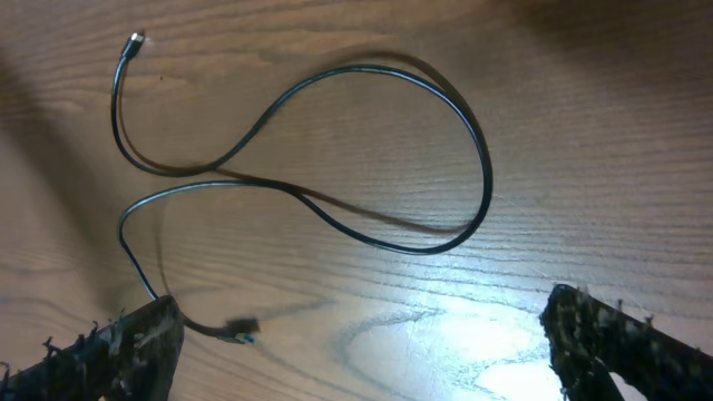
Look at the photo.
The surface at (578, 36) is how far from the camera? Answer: 183 millimetres
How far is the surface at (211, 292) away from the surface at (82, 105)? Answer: 244 millimetres
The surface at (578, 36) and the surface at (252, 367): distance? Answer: 344 millimetres
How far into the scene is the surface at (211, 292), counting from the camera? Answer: 334 millimetres
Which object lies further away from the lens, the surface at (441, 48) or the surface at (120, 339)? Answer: The surface at (441, 48)
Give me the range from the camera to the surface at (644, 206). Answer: 182 millimetres
